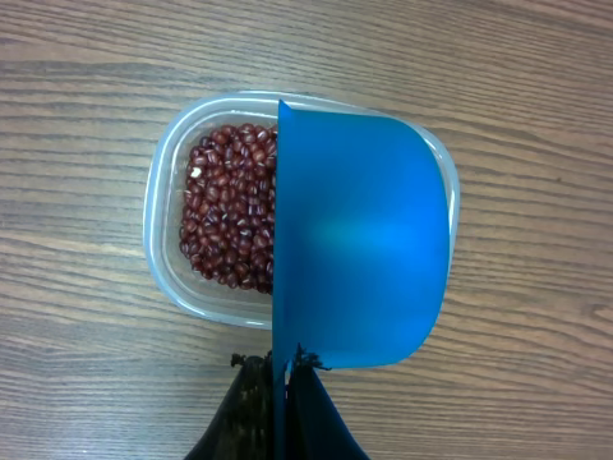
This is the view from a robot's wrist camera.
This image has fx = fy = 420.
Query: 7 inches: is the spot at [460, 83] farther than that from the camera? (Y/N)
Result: Y
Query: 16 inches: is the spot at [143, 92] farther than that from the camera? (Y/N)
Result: N
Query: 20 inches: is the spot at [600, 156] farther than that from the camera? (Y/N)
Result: N
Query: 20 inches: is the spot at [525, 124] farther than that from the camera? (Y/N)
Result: N
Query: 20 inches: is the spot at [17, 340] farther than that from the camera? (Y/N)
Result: N
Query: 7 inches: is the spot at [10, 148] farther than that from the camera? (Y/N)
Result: Y
